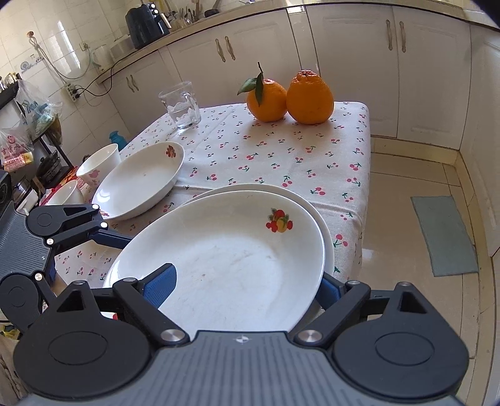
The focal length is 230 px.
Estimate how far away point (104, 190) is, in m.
0.36
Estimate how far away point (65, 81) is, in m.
1.18
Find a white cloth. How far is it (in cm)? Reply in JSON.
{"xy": [322, 162], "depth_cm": 28.6}
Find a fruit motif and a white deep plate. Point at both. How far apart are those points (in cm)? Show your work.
Fruit motif: at (280, 223), depth ≈ 16.5 cm
White deep plate: at (250, 271), depth ≈ 15.4 cm
Offset in the image plane ≈ 3.8 cm
Depth offset = 16.5 − 15.4 = 1.1 cm
Total distance = √(offset in the image plane² + depth offset²) = √(3.8² + 1.1²) = 4.0 cm
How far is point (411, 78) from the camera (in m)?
0.68
